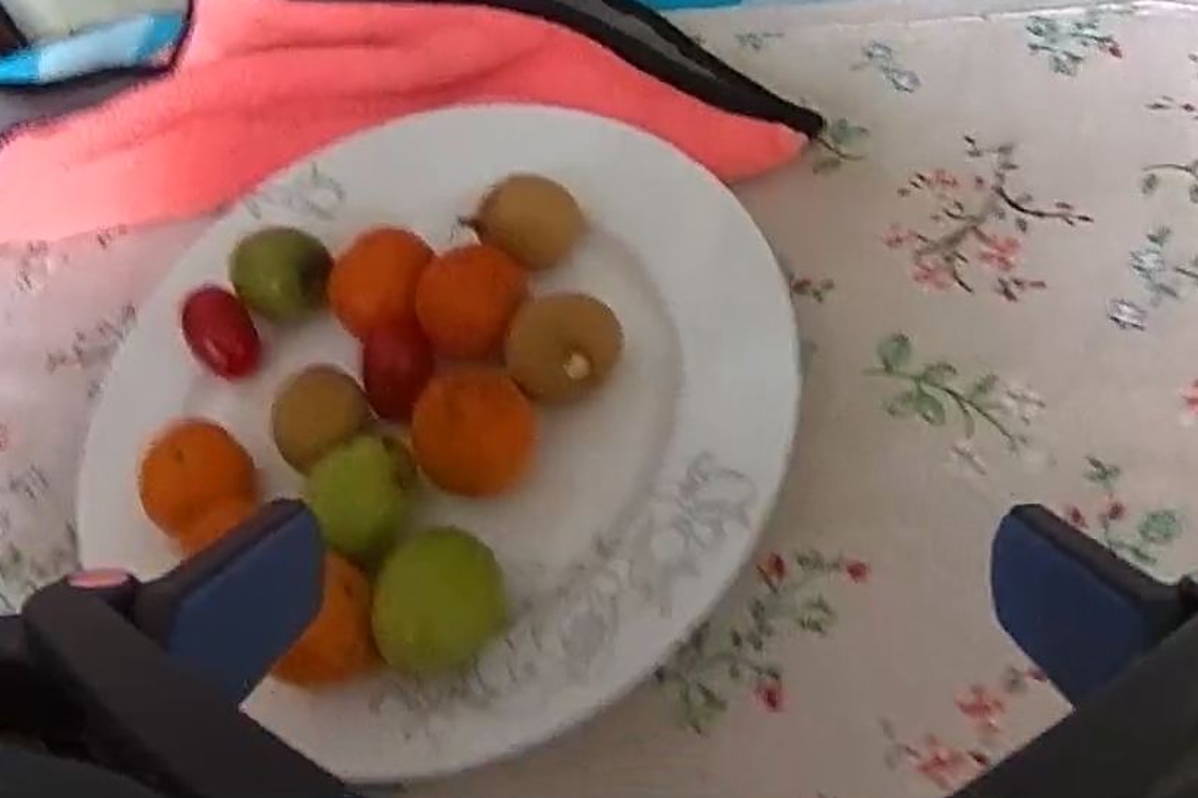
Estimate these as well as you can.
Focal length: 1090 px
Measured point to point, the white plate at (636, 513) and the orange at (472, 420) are 4.4 cm apart.
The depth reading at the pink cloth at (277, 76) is 35.2 cm.
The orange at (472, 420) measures 3.0 cm across.
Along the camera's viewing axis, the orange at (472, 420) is 24.9 cm out.
